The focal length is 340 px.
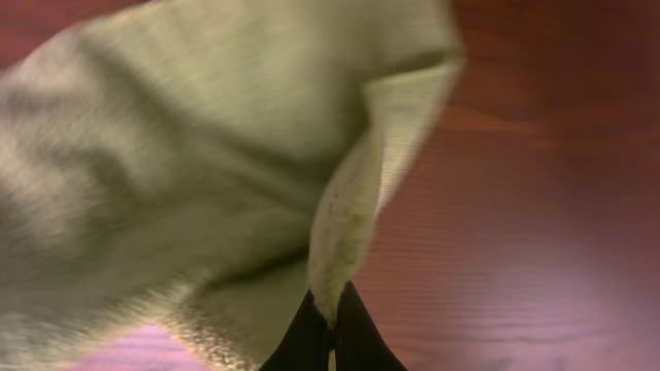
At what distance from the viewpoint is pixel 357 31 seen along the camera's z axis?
0.20 m

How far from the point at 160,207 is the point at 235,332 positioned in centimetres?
8.6

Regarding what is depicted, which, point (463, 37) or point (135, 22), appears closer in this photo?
point (135, 22)

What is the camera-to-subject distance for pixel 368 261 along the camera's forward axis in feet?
0.77

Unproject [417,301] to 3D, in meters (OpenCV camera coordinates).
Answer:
(0.068, 0.089, 0.252)

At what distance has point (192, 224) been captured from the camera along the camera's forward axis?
0.20 m

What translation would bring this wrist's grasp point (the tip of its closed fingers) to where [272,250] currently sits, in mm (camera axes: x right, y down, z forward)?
(-34, 7, 114)

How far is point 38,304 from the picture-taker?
0.19m

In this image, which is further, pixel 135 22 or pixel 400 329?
pixel 400 329

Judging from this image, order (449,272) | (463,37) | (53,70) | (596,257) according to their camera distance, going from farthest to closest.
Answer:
(596,257)
(449,272)
(463,37)
(53,70)

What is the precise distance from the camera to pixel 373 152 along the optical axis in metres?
0.20

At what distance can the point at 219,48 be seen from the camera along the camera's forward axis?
18.3 cm

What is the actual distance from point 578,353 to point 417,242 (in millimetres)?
211

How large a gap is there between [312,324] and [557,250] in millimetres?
279

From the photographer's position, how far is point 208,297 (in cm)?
20.6

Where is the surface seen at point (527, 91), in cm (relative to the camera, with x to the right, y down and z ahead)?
(13.9, -6.5, 23.0)

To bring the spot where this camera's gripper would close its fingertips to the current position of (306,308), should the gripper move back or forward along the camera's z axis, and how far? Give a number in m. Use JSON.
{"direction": "back", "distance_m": 0.020}

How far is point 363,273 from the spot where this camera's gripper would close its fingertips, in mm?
147

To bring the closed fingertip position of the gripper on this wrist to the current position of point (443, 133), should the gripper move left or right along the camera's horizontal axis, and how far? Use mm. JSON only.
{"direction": "right", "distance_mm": 79}

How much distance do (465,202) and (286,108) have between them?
144mm

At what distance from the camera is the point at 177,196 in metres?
0.20

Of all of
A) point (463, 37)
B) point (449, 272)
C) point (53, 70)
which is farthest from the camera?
point (449, 272)

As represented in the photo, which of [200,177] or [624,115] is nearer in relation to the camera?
[200,177]

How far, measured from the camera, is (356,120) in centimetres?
20.6

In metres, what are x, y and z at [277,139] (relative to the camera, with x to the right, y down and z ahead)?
(-0.029, -0.026, 0.197)

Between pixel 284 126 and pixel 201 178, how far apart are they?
58mm

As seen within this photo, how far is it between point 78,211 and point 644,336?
47.9 cm
